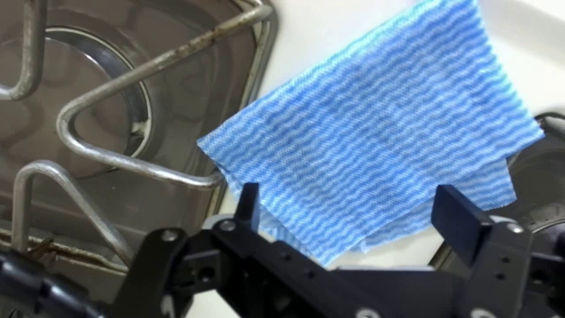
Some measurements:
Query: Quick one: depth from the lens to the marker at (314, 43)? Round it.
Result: This image doesn't seem to have a marker in it.
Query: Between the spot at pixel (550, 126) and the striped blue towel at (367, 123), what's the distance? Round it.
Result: The distance of the spot at pixel (550, 126) from the striped blue towel at (367, 123) is about 0.12 m.
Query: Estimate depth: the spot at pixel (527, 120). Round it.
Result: The spot at pixel (527, 120) lies at roughly 0.19 m from the camera.
